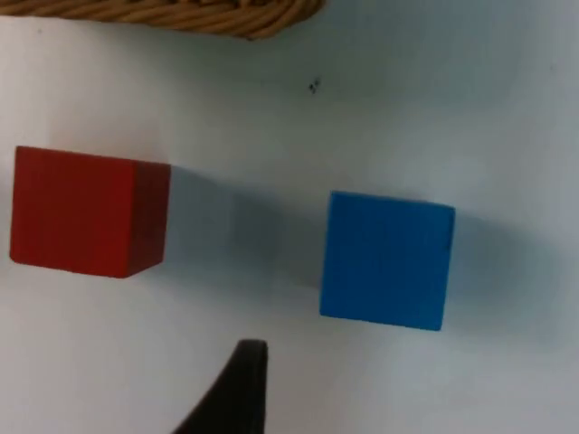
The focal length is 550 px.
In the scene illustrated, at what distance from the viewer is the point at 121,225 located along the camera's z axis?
22.4 centimetres

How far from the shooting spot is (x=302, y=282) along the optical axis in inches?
10.74

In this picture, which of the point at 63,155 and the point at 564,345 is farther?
the point at 564,345

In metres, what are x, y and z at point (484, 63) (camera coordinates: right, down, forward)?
(0.091, -0.079, 0.258)

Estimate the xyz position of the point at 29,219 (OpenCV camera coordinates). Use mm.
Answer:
(-106, -6, 228)

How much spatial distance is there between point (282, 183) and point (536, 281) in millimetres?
130

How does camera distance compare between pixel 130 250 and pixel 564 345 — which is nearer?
pixel 130 250

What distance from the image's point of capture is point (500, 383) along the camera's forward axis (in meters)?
0.269

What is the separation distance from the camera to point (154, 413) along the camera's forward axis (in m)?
0.284

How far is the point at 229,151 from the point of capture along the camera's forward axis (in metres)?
0.271

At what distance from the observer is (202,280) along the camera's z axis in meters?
0.277

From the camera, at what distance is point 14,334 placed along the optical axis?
287 millimetres

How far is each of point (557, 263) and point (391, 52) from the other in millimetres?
127

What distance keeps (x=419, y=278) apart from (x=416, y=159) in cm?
7.1

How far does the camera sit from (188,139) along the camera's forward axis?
272 mm

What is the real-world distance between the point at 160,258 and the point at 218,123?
0.072 metres

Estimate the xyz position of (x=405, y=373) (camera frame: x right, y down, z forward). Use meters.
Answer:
(0.058, 0.070, 0.272)

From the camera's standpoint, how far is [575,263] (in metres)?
0.262

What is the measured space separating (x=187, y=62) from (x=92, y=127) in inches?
2.25

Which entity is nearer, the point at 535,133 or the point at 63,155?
the point at 63,155

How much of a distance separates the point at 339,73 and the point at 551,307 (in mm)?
150
